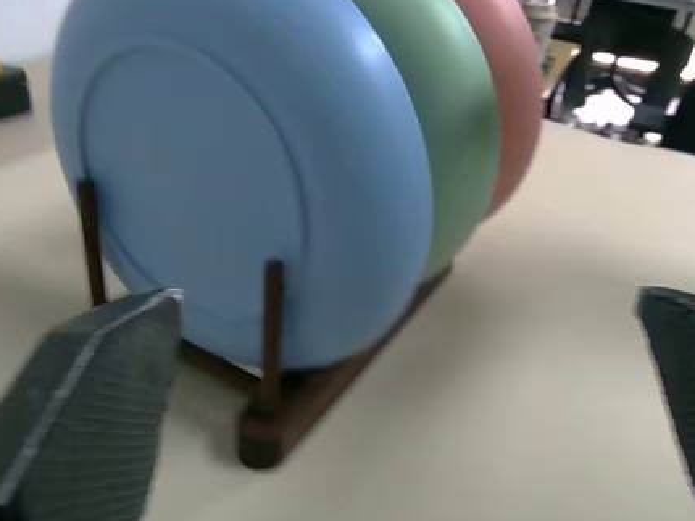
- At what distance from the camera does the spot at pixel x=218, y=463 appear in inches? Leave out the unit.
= 10.9
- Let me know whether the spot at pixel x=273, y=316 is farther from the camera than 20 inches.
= no
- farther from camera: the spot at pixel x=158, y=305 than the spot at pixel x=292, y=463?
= no
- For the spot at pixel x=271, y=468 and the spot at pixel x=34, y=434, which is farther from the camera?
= spot at pixel x=271, y=468
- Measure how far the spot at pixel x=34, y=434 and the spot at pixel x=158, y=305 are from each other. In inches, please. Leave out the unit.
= 1.3
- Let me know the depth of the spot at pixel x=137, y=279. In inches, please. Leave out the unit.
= 11.2
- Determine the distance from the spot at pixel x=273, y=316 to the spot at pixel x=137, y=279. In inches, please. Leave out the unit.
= 3.1
